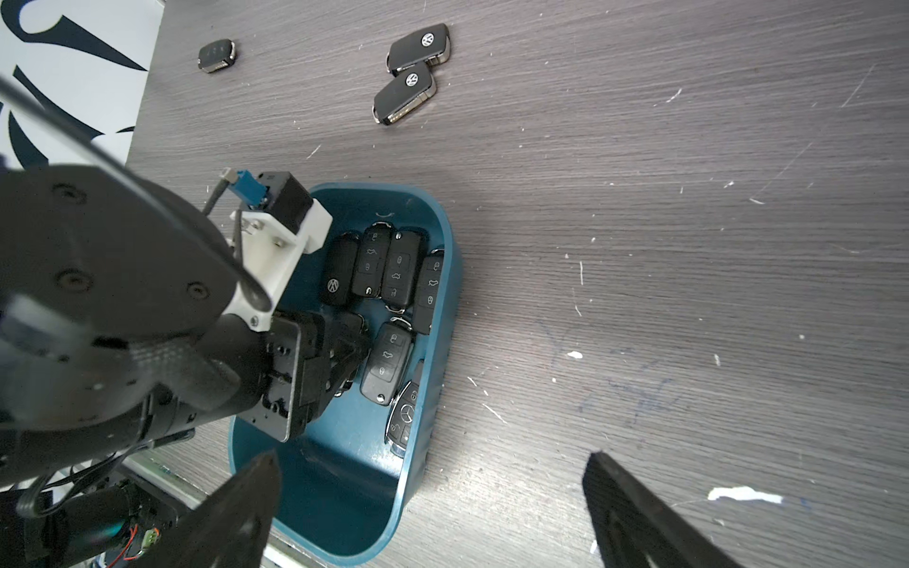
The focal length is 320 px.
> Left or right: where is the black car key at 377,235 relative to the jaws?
Left!
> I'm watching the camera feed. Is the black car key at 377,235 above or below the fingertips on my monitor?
The black car key at 377,235 appears above the fingertips in the picture.
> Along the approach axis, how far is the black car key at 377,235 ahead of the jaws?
Something like 21.3 cm.
